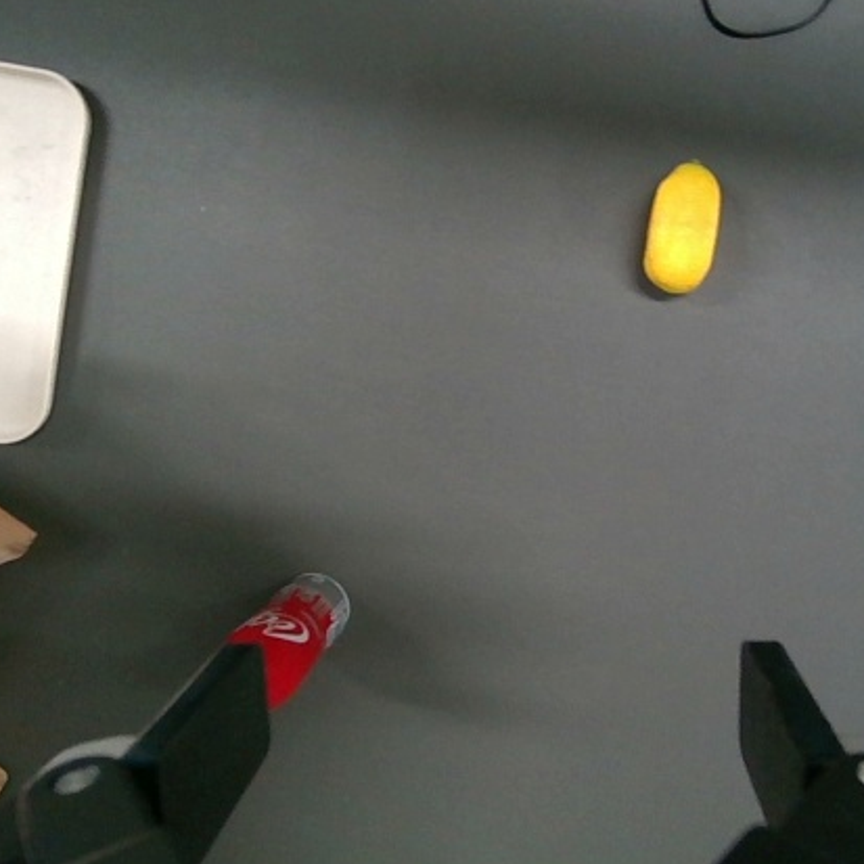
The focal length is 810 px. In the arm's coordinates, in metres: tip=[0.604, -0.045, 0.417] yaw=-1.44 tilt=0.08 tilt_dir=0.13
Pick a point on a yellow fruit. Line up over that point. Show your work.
Yellow fruit: pixel (687, 208)
Where the gripper would land: (535, 428)
Gap right in the picture ≈ 0.104 m
Gap up in the picture ≈ 0.150 m
Picture right, in the arm's axes = (cos(yaw), sin(yaw)) = (cos(-1.44), sin(-1.44)) = (0.130, -0.991)
Picture up, in the arm's axes = (-sin(yaw), cos(yaw)) = (0.991, 0.130)
Move = gap right · picture right + gap up · picture up = 0.104 · (0.130, -0.991) + 0.150 · (0.991, 0.130) = (0.162, -0.084) m
New position = tip + move = (0.604, -0.045) + (0.162, -0.084) = (0.766, -0.129) m
Length of the move = √(0.162² + (-0.084)²) = 0.182 m
Already lined up (within 0.02 m)? 0.182 ≥ 0.02, so no
